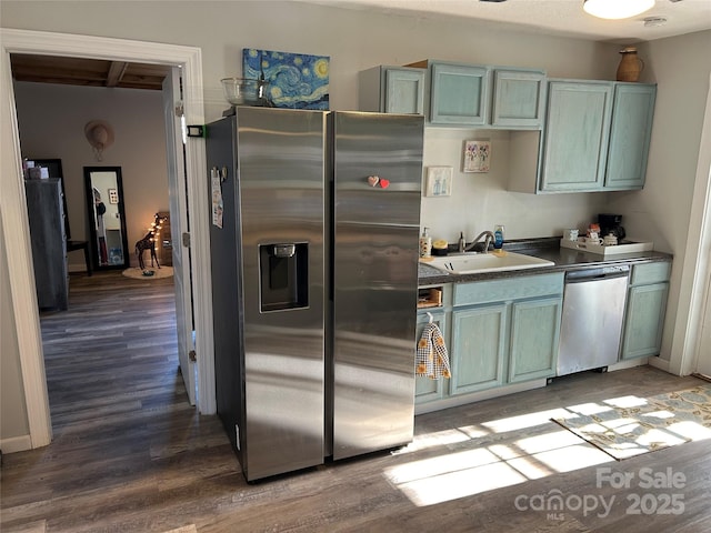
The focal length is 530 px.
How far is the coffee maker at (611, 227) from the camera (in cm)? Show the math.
Edge pixels: (599, 227), (624, 227)
Real span ≈ 20.1 cm
Apparent span = 624 - 599 = 25 px
Distance = focal length · real span / apparent span = 530 · 20.1 / 25 = 426.1 cm
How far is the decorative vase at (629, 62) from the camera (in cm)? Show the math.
Edge pixels: (629, 46), (629, 82)
Real span ≈ 26.4 cm
Apparent span = 82 - 46 = 36 px
Distance = focal length · real span / apparent span = 530 · 26.4 / 36 = 388.7 cm
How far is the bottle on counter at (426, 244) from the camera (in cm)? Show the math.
Edge pixels: (426, 227), (425, 257)
Real span ≈ 21.0 cm
Apparent span = √((426 - 425)² + (257 - 227)²) = 30 px
Distance = focal length · real span / apparent span = 530 · 21.0 / 30 = 371.0 cm
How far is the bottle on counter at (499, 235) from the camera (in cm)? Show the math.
Edge pixels: (499, 225), (498, 249)
Real span ≈ 17.8 cm
Apparent span = √((499 - 498)² + (249 - 225)²) = 24 px
Distance = focal length · real span / apparent span = 530 · 17.8 / 24 = 393.1 cm
